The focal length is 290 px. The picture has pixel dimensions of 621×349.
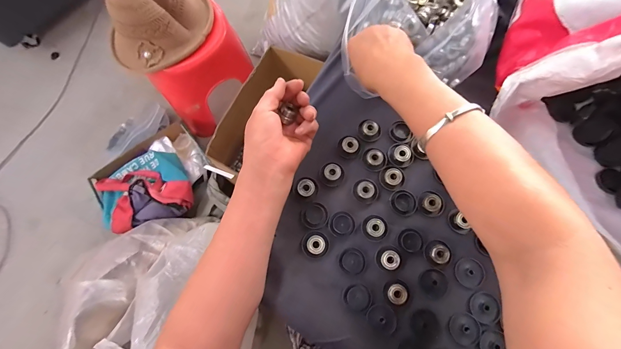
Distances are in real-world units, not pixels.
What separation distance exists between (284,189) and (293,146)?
51mm

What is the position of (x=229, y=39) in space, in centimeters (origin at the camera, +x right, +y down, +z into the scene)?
(-21.5, -35.9, 76.1)

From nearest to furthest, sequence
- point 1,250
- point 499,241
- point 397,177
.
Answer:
1. point 499,241
2. point 397,177
3. point 1,250

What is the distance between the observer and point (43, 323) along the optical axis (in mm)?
792

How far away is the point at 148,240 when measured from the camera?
2.159ft

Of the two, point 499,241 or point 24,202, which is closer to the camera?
point 499,241

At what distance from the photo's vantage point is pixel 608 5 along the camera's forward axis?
0.290 metres

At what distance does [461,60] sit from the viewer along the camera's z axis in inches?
15.33

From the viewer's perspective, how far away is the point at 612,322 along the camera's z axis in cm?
15.6

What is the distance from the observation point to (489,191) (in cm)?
22.7

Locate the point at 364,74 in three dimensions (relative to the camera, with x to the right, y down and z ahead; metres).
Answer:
(0.063, -0.117, 0.333)

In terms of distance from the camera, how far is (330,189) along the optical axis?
37.2 cm

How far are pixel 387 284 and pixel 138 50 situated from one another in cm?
77.1

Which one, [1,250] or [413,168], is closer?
[413,168]

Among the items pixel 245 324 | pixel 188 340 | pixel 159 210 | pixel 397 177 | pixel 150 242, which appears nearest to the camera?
pixel 188 340

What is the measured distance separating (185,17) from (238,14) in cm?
42.4

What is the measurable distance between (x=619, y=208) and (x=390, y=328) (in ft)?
1.073

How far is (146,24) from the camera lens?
2.168 ft

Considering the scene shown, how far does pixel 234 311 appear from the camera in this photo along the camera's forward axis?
11.95 inches

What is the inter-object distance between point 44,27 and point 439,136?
150.8cm

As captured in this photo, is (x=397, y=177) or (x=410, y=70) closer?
(x=410, y=70)

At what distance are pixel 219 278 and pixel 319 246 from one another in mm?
117

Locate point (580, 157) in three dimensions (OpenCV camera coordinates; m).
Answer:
(0.363, -0.023, 0.385)
